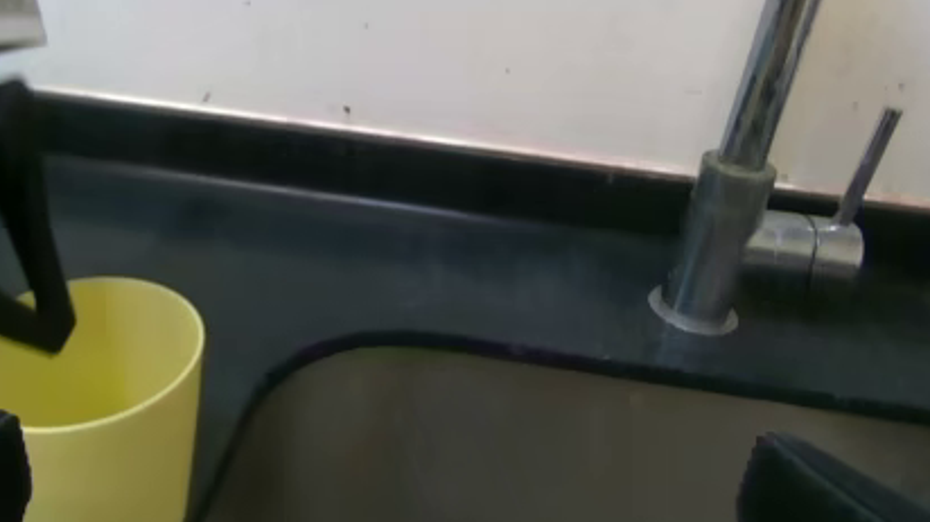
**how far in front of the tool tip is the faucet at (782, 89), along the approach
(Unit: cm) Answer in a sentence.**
Along where the gripper points, the separation between its tips and the faucet at (782, 89) is 26 cm.

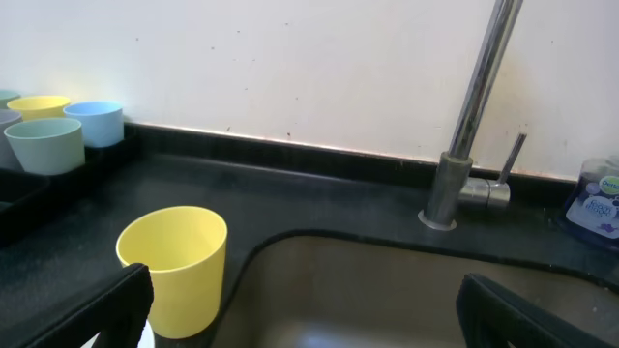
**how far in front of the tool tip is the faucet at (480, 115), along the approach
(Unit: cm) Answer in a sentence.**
Along where the gripper points, the separation between its tips and the faucet at (480, 115) is 27 cm.

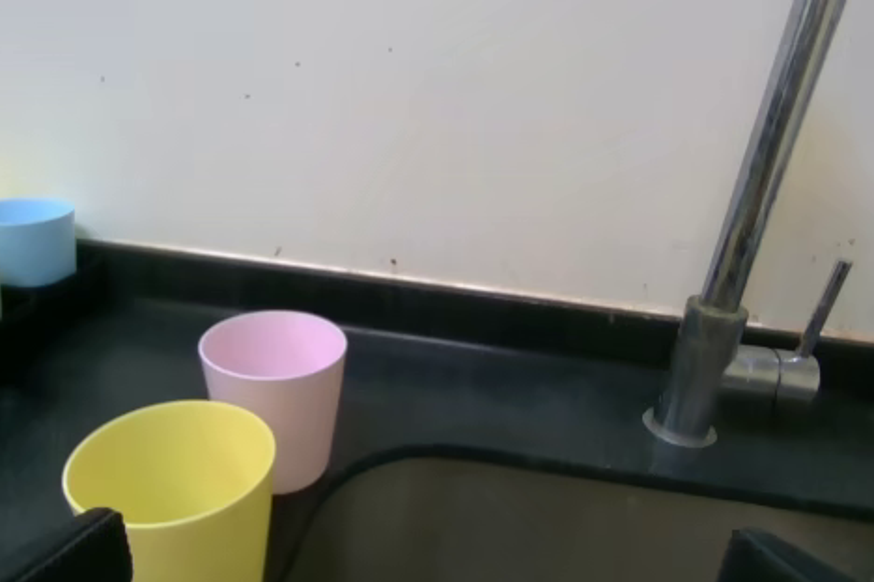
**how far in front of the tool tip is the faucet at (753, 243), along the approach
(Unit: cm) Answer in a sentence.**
Along where the gripper points, the separation between its tips and the faucet at (753, 243) is 27 cm.

